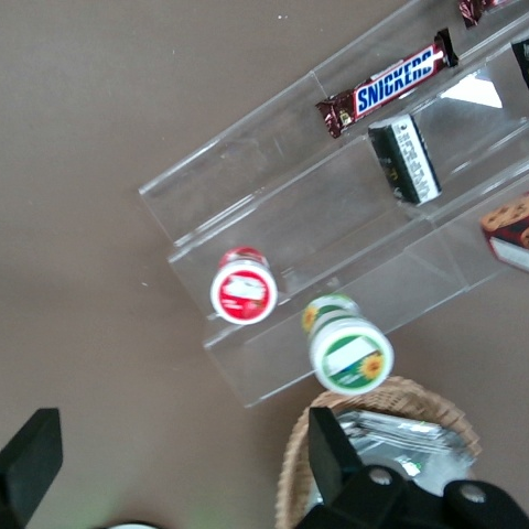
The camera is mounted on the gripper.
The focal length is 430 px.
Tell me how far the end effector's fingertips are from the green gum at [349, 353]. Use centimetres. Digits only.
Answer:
18.3
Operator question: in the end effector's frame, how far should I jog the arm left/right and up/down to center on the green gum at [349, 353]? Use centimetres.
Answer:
right: 10.7, down: 2.9
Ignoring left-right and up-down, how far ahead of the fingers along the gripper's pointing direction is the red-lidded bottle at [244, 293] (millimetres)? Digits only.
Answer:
209
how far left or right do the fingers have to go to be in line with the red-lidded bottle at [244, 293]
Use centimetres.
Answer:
right: 3.5
